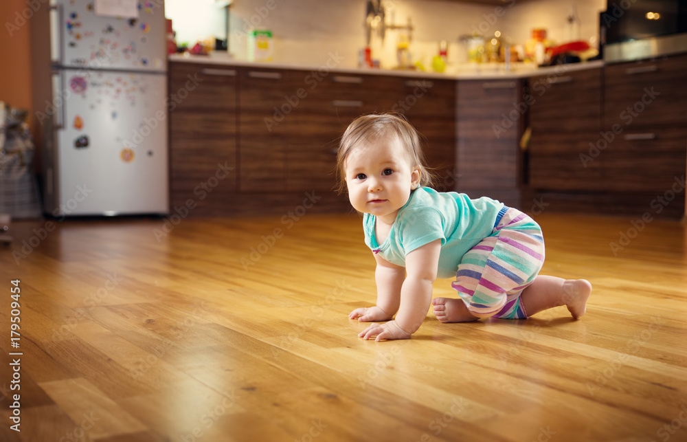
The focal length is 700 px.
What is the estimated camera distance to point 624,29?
423 centimetres

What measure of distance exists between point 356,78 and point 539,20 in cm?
192

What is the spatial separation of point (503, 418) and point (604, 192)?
3983mm

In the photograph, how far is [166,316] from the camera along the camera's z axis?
1.39 metres

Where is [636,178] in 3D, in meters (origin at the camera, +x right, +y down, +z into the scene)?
(1.74, -0.25, 4.15)

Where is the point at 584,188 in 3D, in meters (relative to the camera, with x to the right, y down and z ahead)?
(1.56, -0.21, 4.51)

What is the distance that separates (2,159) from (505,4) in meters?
4.16

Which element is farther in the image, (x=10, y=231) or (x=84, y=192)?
(x=84, y=192)

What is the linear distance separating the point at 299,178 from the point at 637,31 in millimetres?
2248

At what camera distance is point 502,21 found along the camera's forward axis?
596 cm

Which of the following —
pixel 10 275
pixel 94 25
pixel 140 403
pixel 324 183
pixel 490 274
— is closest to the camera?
pixel 140 403

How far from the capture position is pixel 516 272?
4.17 feet

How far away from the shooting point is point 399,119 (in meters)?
1.24

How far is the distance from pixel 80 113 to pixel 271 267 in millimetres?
2386

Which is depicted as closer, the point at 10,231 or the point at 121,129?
the point at 10,231

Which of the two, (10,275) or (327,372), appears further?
(10,275)

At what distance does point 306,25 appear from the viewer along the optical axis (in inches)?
204

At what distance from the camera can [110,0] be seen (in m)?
3.96

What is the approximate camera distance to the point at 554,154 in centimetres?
472

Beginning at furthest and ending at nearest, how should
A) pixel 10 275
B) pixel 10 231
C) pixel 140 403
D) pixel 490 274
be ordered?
pixel 10 231 → pixel 10 275 → pixel 490 274 → pixel 140 403

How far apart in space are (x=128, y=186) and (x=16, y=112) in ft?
2.50

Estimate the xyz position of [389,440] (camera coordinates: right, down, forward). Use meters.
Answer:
(0.05, 0.23, 0.72)

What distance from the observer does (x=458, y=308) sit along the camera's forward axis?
4.37 feet
